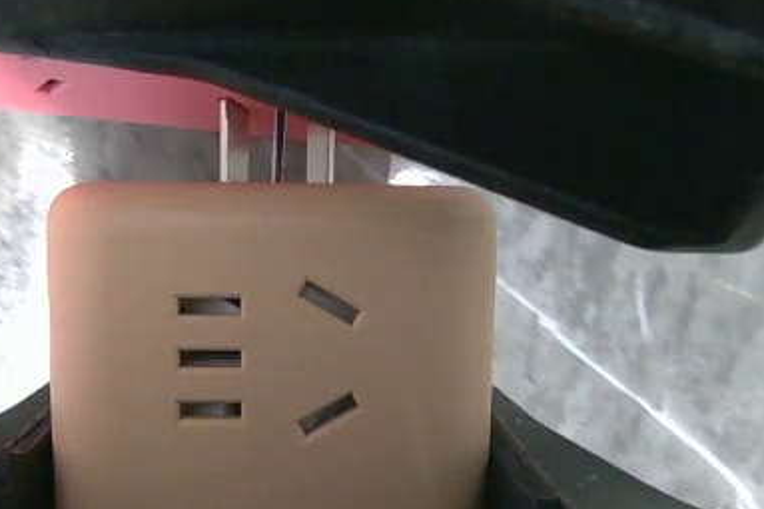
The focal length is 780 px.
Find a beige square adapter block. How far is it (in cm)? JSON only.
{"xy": [270, 350], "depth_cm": 9.6}
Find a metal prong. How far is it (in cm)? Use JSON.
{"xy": [234, 116], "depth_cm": 11.8}
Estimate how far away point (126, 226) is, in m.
0.10
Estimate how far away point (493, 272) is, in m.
0.10
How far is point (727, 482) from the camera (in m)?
0.20
